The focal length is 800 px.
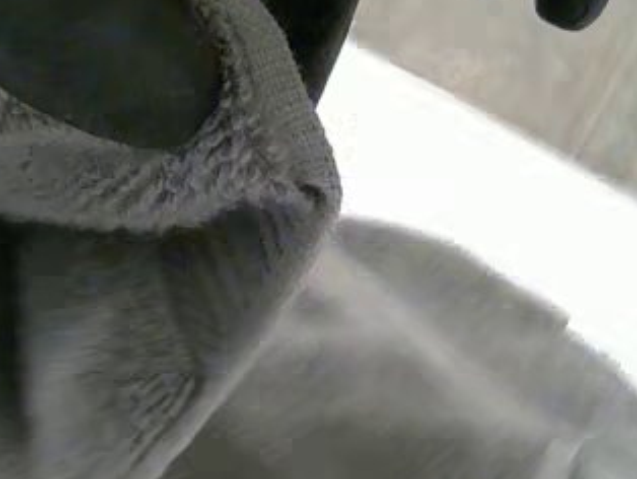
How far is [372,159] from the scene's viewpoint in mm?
570

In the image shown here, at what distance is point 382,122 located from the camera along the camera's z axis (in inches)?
25.19

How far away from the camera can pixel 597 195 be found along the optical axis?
2.162 ft

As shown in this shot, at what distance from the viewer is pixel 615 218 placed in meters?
0.63

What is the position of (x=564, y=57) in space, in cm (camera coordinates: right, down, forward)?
(21.2, -15.8, 70.5)

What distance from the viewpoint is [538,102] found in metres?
0.73

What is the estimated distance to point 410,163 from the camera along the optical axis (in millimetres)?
586

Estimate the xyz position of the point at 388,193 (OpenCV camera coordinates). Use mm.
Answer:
(45, -30, 532)

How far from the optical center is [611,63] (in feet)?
2.24

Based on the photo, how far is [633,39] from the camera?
668 millimetres

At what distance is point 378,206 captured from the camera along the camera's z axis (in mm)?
515
